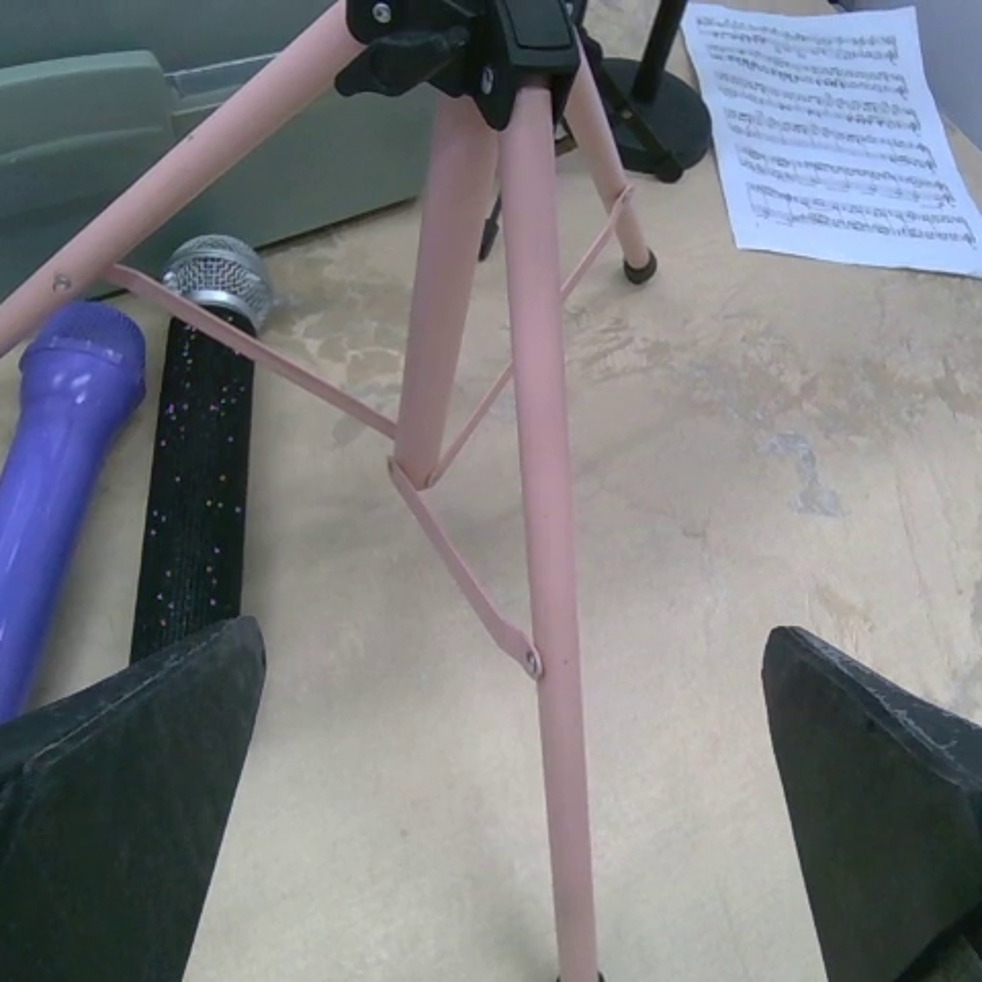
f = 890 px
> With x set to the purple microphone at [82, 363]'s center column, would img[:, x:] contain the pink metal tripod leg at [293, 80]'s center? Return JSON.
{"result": "yes"}
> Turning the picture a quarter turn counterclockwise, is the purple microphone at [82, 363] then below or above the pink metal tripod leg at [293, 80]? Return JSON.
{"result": "below"}
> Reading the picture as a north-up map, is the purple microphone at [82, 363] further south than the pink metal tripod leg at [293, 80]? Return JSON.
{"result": "yes"}
